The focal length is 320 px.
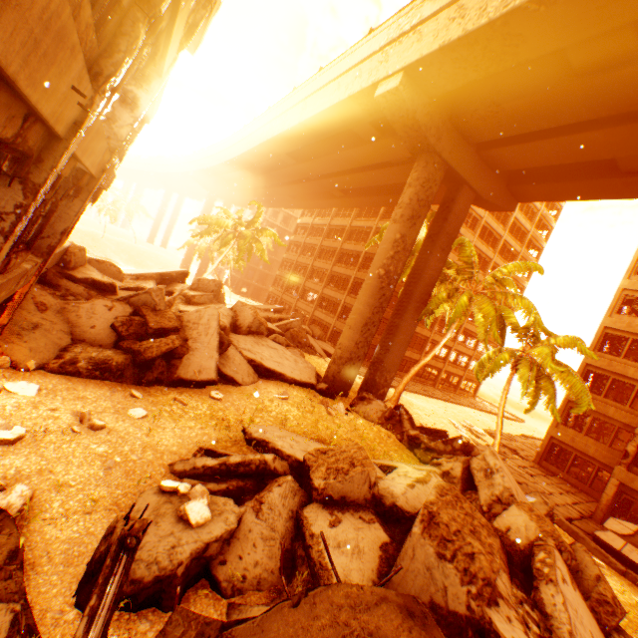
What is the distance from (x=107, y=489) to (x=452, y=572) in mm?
5637

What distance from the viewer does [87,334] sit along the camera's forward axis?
9.80 meters

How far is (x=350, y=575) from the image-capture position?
4902 millimetres

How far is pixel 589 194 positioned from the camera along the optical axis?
16656mm

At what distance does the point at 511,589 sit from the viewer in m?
5.64

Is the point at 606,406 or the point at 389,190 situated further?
the point at 389,190

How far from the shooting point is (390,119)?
617 inches

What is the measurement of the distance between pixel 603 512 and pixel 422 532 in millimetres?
20101

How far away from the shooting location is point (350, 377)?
17344 mm

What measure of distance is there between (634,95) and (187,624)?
17.5 meters

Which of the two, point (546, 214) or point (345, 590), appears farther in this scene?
point (546, 214)

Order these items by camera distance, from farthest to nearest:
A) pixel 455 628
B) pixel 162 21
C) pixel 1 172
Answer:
pixel 162 21, pixel 455 628, pixel 1 172

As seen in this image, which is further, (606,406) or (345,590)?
(606,406)

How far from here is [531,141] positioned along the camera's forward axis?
14758 millimetres

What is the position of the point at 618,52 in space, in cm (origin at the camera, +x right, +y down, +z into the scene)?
(932, -830, 993)

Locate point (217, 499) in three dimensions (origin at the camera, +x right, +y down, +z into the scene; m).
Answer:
(-1.73, 3.10, 5.46)

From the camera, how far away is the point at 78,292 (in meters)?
11.0

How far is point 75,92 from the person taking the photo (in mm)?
3201

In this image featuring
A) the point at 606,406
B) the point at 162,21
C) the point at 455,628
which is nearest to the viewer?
the point at 455,628

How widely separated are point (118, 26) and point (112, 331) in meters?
8.63

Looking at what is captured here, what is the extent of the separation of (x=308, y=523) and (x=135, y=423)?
4971mm

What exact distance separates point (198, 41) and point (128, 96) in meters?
5.63

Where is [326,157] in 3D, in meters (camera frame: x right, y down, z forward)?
(0.59, -12.84, 25.28)
